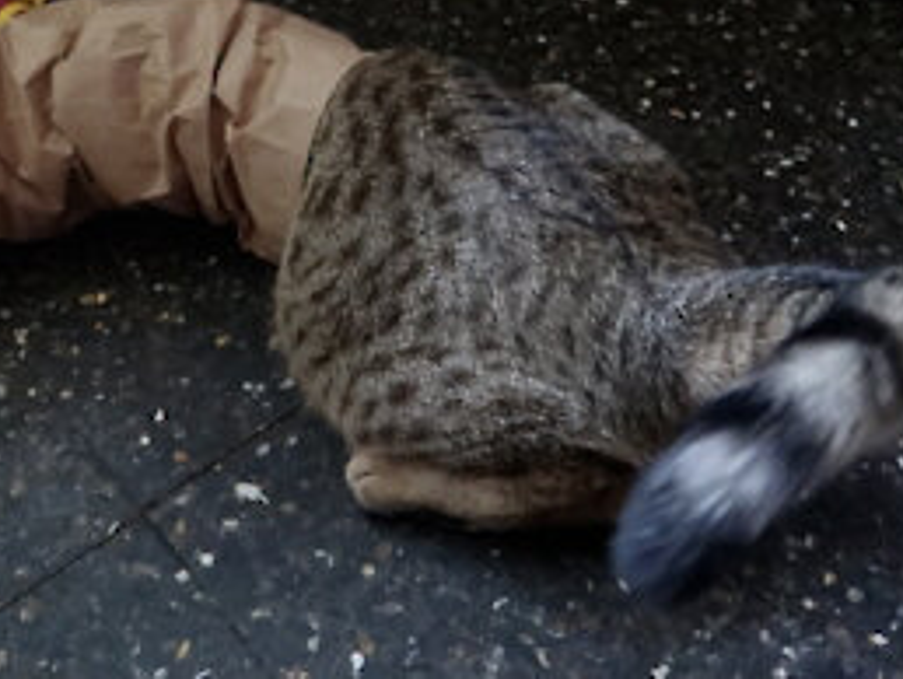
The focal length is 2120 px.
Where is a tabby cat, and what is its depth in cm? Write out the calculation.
Position in the image: (575, 327)
Edge pixels: (295, 222), (876, 446)
Apparent size = √((876 − 295)² + (446 − 222)²) = 623 px
True size ≈ 29.3 cm
Distance = focal length × true size ÷ apparent size = 2120 × 29.3 ÷ 623 = 99.7 cm
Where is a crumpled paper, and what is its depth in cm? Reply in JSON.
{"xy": [71, 127], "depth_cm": 116.2}
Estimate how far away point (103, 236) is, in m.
1.265
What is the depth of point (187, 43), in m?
1.153
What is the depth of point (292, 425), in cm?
114.4
